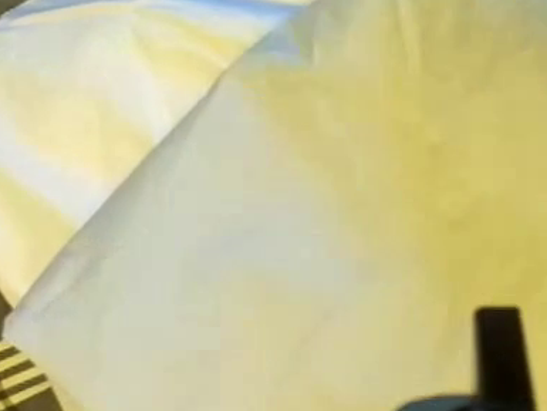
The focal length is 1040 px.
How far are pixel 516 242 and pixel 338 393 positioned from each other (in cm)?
9.9

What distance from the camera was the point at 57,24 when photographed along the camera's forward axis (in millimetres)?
509

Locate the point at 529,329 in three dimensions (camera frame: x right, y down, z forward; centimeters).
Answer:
(9.4, 4.6, 37.6)

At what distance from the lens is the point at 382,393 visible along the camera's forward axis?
41.0cm

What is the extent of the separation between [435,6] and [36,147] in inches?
9.01

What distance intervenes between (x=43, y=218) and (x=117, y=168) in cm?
4.8

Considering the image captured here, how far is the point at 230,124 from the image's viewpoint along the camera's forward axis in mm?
435

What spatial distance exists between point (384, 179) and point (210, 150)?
0.082 meters

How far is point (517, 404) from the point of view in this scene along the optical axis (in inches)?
5.13

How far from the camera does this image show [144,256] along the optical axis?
46.1 centimetres

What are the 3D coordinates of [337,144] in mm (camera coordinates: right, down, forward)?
(25, -24, 408)

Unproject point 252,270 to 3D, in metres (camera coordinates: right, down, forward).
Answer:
(-0.008, 0.027, 0.433)

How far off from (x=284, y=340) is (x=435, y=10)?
0.148 m

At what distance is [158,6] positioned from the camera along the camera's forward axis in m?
0.481

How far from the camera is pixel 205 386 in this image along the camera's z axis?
0.443 m

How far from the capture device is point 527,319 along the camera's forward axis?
1.232 ft

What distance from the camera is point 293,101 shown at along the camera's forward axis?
413 mm

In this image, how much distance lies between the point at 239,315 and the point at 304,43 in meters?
0.114
